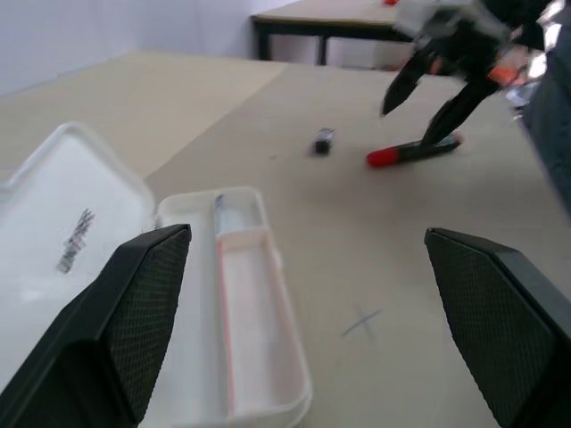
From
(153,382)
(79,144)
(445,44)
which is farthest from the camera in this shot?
(445,44)

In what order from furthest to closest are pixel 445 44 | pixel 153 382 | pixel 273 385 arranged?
1. pixel 445 44
2. pixel 273 385
3. pixel 153 382

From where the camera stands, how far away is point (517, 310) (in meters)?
0.064

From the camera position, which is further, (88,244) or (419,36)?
(419,36)

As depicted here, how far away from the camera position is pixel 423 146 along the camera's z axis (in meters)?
0.356

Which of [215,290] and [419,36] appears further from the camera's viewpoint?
[419,36]

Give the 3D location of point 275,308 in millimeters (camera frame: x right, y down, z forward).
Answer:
(-6, 56, 212)

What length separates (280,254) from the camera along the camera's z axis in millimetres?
250

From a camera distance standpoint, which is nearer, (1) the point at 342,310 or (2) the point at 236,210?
(1) the point at 342,310

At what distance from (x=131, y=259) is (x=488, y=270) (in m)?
0.074

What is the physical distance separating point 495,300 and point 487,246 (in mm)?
13

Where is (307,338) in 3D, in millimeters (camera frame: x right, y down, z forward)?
(13, 67, 193)

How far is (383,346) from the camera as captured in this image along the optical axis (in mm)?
189

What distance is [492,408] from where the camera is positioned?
2.76 inches

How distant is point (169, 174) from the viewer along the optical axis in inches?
14.01

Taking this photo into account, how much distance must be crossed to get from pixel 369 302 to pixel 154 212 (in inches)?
7.43

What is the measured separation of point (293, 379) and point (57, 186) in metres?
0.157

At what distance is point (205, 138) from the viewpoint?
425mm

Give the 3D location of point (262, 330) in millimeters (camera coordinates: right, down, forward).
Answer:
(-12, 65, 199)

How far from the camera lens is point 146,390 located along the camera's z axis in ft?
0.231

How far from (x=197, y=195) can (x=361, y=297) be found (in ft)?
0.578

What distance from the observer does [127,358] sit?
63 mm

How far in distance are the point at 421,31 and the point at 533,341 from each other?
0.301 metres
